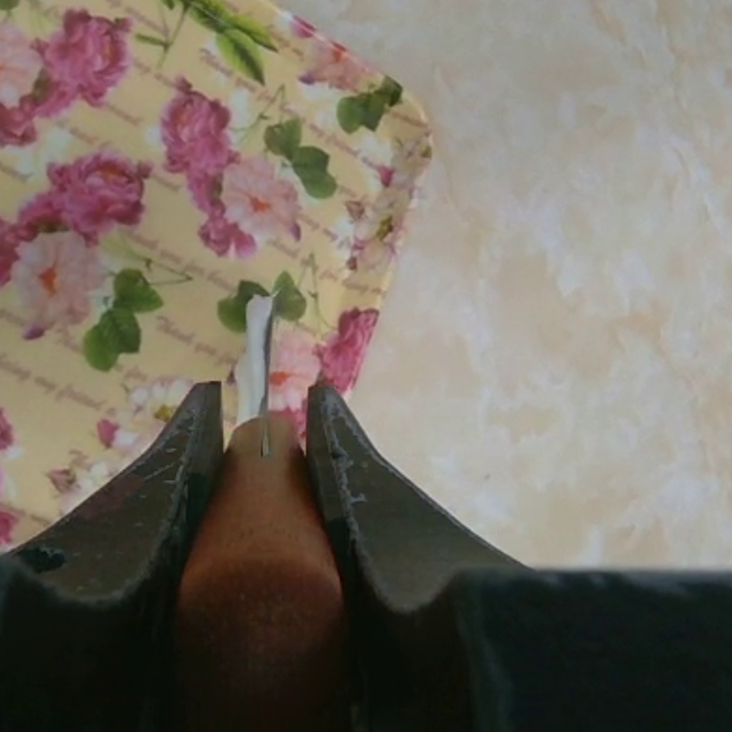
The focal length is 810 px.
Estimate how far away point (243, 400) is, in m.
0.300
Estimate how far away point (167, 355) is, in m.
0.290
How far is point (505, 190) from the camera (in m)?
0.372
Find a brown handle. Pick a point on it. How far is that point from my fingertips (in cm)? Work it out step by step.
Where the fingertips would meet: pixel (269, 399), depth ≈ 14.9 cm
Brown handle: pixel (259, 614), depth ≈ 7.3 cm
Forward = object depth - fingertip depth = 7.3 - 14.9 = -7.6 cm
Right of the fingertips ≈ 0.1 cm
Down from the fingertips ≈ 0.9 cm
Straight-line distance = √(forward² + right² + down²) = √((-7.6)² + 0.1² + 0.9²) = 7.7 cm
